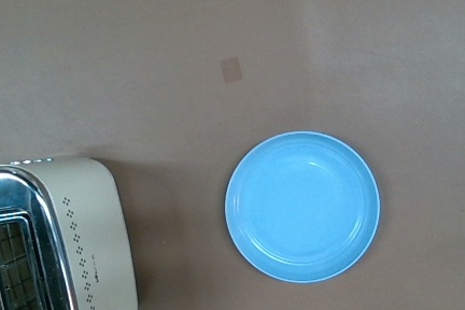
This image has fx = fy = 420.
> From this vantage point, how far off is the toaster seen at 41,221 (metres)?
0.397 metres
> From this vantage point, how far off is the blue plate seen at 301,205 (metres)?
0.554 metres
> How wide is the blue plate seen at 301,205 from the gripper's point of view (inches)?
7.8 inches
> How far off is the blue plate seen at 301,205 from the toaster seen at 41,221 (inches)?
12.2 inches
